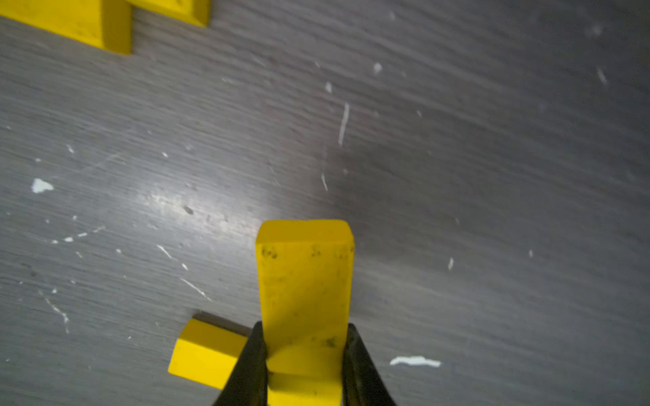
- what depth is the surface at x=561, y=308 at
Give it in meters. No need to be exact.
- 0.13 m or so.
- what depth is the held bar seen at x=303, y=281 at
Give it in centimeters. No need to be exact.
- Estimated at 7 cm.
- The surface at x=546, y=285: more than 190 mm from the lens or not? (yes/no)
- No.
